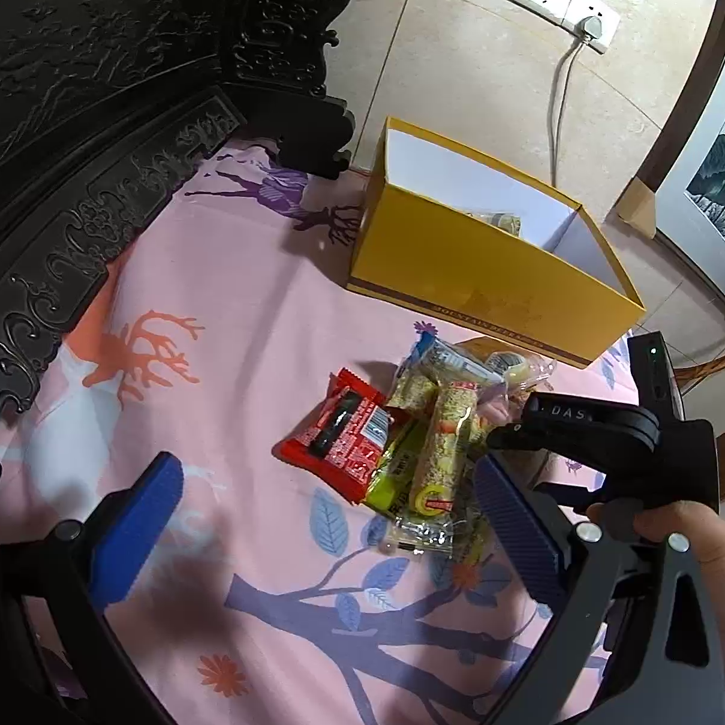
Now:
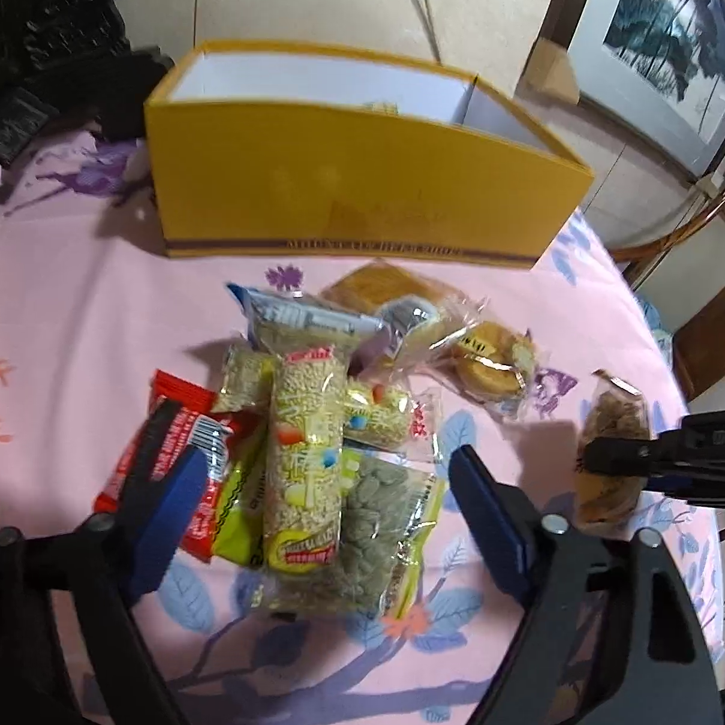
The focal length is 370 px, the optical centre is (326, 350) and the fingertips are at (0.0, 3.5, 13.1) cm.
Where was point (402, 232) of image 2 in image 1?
[509, 322]
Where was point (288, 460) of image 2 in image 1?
[443, 442]
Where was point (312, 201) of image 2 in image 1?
[463, 285]
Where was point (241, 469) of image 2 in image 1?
[393, 447]
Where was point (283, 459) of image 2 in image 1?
[441, 441]
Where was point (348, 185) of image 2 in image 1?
[489, 282]
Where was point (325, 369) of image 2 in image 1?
[472, 395]
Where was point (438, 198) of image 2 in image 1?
[540, 305]
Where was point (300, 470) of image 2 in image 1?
[449, 449]
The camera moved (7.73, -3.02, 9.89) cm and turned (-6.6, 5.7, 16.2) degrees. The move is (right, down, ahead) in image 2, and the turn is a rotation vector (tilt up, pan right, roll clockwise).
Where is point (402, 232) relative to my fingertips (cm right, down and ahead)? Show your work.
In image 1: (509, 322)
Lens distortion: too large to triangulate
Depth ≈ 25.9 cm
Right of the camera ≈ 5.6 cm
Down from the camera ≈ -8.7 cm
Offset = (right, down, depth) - fingertips = (5.6, -8.7, 25.9) - (0.0, 3.5, 13.1) = (5.6, -12.2, 12.8) cm
Between the fingers? no
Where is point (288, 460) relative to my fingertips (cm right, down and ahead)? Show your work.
In image 1: (443, 442)
Lens distortion: too large to triangulate
Depth ≈ 13.8 cm
Right of the camera ≈ -1.5 cm
Down from the camera ≈ 4.3 cm
Offset = (right, down, depth) - fingertips = (-1.5, 4.3, 13.8) - (0.0, 3.5, 13.1) = (-1.5, 0.8, 0.7) cm
Between the fingers? maybe
